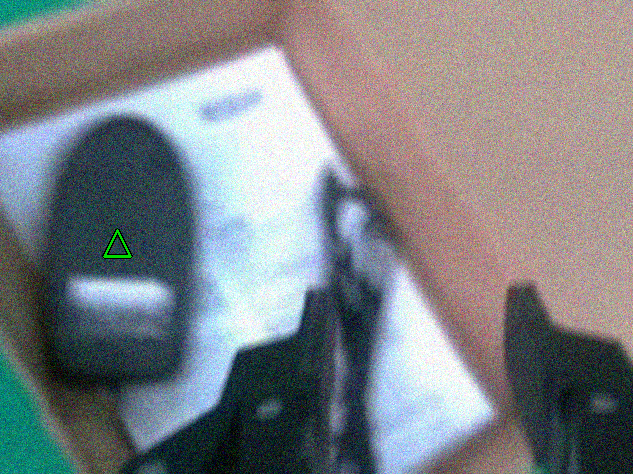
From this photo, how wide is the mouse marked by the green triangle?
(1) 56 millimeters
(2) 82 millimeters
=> 1
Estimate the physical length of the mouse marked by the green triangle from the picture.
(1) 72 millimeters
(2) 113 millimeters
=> 2
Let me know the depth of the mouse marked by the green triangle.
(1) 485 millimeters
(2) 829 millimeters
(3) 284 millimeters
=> 3
